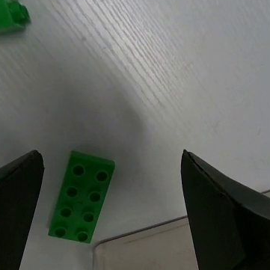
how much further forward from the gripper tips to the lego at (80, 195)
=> 0.008 m.
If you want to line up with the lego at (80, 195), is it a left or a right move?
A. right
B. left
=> B.
